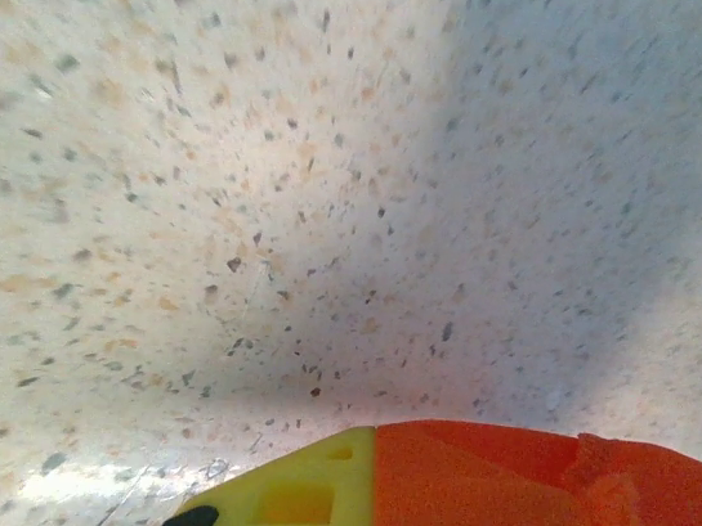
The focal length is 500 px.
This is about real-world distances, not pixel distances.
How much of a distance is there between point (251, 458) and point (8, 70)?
88 millimetres

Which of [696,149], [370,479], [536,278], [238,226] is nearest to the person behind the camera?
[370,479]

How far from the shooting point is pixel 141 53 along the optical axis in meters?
0.086

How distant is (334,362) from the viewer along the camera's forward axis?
12.0 centimetres

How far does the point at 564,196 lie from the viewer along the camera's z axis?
151 mm

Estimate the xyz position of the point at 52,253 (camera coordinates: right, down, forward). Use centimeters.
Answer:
(-5.0, -0.1, 8.6)

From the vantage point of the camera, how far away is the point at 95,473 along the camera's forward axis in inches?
3.83

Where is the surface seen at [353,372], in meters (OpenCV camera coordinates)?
(0.001, 0.027, 0.124)

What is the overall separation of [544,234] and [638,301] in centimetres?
6.7

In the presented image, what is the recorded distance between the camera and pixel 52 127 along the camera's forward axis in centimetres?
8.2

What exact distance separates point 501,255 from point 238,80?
86 millimetres

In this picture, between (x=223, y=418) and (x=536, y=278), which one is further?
(x=536, y=278)

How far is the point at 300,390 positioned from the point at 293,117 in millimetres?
61

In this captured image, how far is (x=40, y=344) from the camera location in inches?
3.46

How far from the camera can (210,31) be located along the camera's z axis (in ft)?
0.299

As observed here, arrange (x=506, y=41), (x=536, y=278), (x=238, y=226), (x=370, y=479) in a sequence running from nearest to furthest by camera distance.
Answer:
1. (x=370, y=479)
2. (x=238, y=226)
3. (x=506, y=41)
4. (x=536, y=278)

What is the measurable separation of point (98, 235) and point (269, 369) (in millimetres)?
45

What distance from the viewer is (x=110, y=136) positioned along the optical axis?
87 millimetres

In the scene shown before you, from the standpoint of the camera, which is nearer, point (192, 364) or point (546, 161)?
point (192, 364)

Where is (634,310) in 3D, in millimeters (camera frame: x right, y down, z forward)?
(109, 18, 187)

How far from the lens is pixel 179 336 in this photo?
10.0cm

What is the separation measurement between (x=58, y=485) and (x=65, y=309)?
3.5 centimetres
